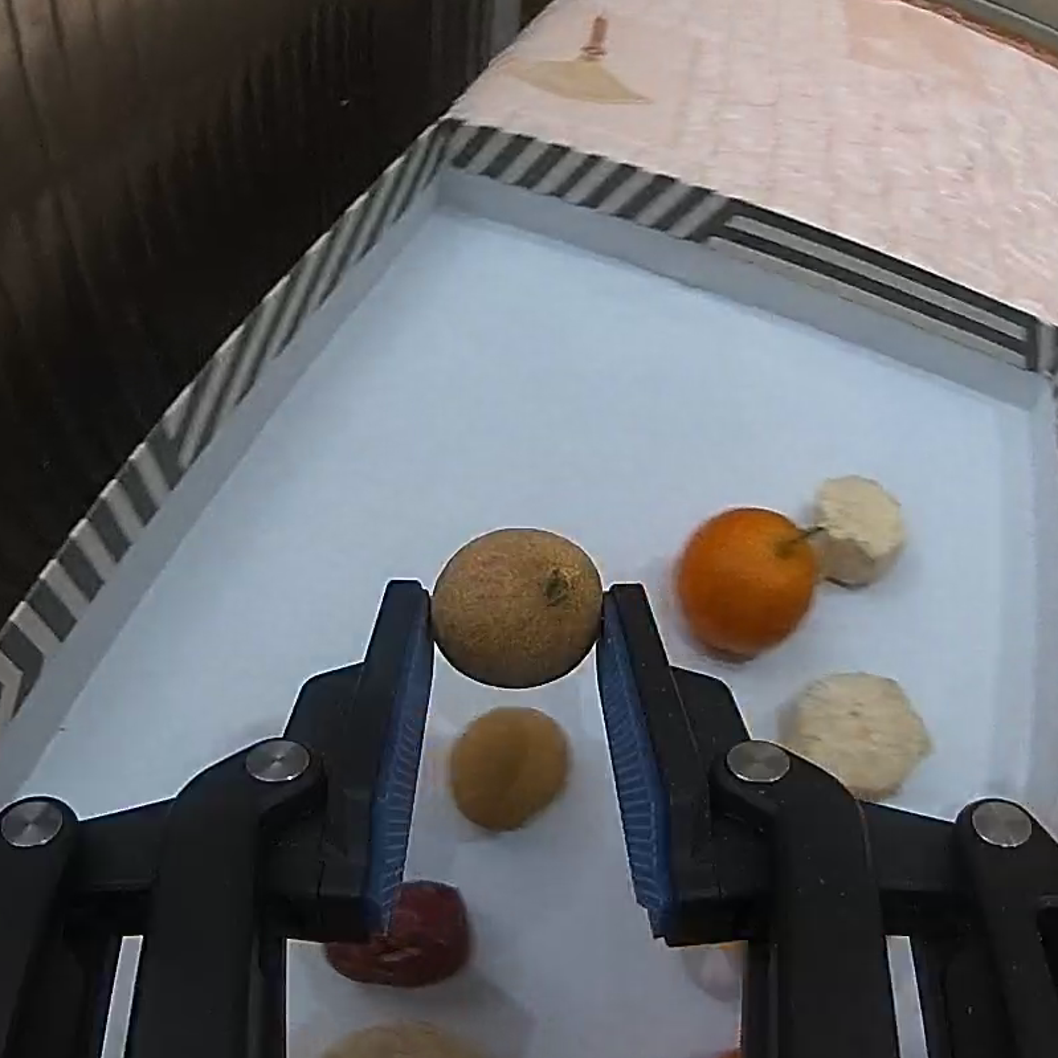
> Robot gripper fingers open to 1 cm: is the brown round fruit at (517, 601) narrow enough to fit between them?
1) Yes
2) No
2)
> The striped tray at (509, 183) is fixed in place. Closer to the camera or farther from it: which way does the brown round fruit at (517, 601) have to go to reach it?
1) farther
2) closer
1)
> From what you can see on screen, is the brown round fruit at (517, 601) up or down from the striped tray at (509, 183)?
1) down
2) up
1)
